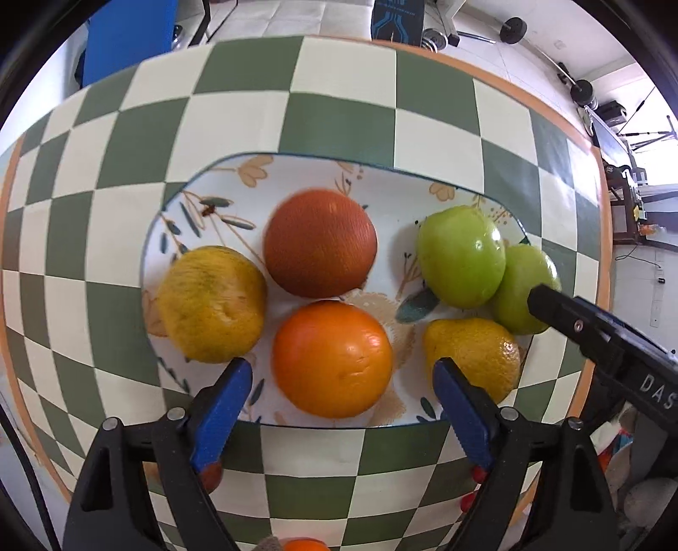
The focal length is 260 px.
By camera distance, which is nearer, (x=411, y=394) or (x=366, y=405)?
(x=366, y=405)

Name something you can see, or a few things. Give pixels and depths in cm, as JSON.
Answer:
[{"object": "dark orange", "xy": [320, 242], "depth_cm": 10.6}, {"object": "yellow citrus", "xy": [211, 304], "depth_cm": 10.0}, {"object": "yellow lemon", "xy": [474, 352], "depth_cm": 12.5}, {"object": "green-and-cream checked counter", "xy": [339, 123], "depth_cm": 15.6}, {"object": "floral plate", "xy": [203, 198], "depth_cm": 13.0}]

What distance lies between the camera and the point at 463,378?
94 mm

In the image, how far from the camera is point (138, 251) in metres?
0.143

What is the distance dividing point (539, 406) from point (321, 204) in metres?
0.321

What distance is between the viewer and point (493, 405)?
0.247 feet

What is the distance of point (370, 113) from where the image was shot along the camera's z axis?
0.520 ft

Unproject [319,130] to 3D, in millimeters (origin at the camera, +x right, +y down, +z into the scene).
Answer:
(-15, -108, 155)

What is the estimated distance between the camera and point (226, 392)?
0.088 m

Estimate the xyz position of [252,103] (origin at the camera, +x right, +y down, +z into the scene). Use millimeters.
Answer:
(-64, -133, 145)

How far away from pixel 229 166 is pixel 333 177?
0.197 ft

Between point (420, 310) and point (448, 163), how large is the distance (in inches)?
4.52

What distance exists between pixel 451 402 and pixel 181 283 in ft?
0.410

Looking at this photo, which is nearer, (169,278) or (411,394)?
(169,278)

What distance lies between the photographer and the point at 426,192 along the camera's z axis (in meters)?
0.147

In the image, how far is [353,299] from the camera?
162 mm

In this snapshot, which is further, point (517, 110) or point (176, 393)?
point (517, 110)

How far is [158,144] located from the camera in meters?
0.137
